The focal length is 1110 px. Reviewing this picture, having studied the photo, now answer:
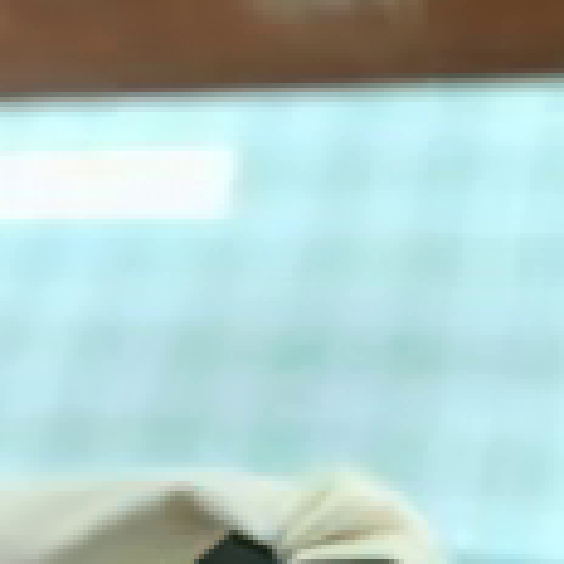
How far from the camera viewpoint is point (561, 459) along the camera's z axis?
2.157 feet

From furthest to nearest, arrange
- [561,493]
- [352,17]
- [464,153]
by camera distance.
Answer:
[352,17]
[464,153]
[561,493]

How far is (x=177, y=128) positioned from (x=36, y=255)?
14.9 centimetres

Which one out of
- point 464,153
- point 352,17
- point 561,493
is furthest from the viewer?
point 352,17

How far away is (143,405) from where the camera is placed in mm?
759

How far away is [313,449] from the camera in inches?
27.83

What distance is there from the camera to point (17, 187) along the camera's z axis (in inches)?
35.49

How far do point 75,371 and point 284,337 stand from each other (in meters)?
0.155

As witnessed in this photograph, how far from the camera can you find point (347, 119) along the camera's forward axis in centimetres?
84.5

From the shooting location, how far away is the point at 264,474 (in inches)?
27.89

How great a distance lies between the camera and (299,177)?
82.6 cm

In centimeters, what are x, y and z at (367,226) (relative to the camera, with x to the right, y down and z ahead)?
(6.0, -3.9, 78.4)

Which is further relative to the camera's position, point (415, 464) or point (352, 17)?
point (352, 17)

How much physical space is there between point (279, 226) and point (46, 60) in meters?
1.287

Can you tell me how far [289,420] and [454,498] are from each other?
0.121m

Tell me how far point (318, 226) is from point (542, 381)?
7.91 inches

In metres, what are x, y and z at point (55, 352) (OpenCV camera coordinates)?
(-0.163, 0.051, 0.805)

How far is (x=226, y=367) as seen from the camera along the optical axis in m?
0.756

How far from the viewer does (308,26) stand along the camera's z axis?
71.87 inches

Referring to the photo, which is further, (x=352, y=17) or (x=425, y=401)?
(x=352, y=17)

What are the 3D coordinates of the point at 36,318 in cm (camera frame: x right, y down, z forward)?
(-18.2, 2.7, 82.7)

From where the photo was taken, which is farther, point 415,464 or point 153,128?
point 153,128

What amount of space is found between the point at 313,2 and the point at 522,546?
4.468 ft
